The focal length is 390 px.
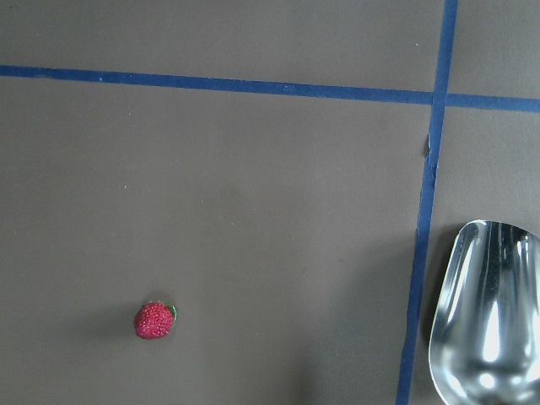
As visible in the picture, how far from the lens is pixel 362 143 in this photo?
0.318 metres

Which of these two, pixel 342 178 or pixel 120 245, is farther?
pixel 120 245

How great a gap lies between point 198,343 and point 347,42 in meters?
0.285

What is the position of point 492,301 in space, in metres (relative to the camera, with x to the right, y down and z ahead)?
(0.168, 0.076, 0.295)

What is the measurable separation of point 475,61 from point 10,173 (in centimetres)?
41.2

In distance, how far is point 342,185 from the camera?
322 millimetres

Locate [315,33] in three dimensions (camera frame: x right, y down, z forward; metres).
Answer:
(0.036, -0.137, 0.318)

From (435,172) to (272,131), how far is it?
0.136 m

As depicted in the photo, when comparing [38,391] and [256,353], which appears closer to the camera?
[256,353]

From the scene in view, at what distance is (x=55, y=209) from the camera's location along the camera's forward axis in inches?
13.97

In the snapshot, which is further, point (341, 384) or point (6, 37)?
point (6, 37)

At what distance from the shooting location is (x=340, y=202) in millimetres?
323

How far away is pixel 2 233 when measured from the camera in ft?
1.190

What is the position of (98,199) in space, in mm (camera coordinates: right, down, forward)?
(-155, -2, 349)

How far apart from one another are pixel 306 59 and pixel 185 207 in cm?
16.1

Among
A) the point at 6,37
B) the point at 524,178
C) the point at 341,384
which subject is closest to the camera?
the point at 524,178

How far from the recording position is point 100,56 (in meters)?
0.342

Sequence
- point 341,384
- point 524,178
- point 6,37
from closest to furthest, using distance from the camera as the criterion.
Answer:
point 524,178 → point 341,384 → point 6,37

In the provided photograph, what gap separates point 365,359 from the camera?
326 mm

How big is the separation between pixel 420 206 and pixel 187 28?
24.4cm

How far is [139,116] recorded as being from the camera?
0.341 meters

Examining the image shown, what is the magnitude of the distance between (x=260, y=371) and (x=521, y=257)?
0.752ft

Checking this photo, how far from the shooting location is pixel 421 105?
0.311 metres
